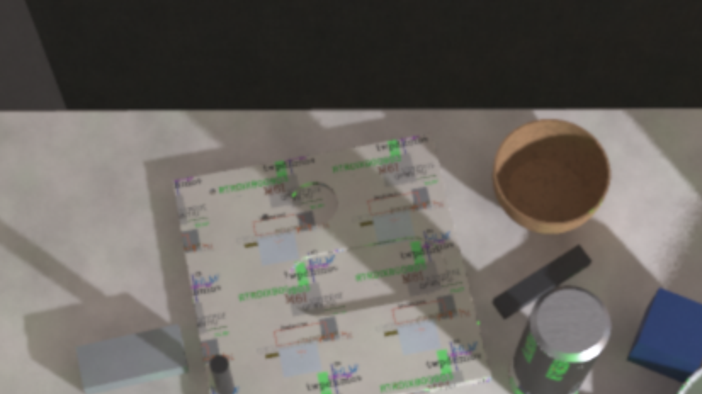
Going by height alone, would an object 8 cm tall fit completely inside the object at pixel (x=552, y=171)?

No

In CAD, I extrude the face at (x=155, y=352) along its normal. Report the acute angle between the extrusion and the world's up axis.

0 degrees

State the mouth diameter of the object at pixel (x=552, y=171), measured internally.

8 cm

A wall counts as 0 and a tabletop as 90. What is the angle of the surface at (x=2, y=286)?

90 degrees

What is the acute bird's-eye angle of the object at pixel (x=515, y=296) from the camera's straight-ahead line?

55 degrees

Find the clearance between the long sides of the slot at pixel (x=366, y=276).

5 cm

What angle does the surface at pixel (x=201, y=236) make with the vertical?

90 degrees

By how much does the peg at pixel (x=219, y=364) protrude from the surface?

6 cm

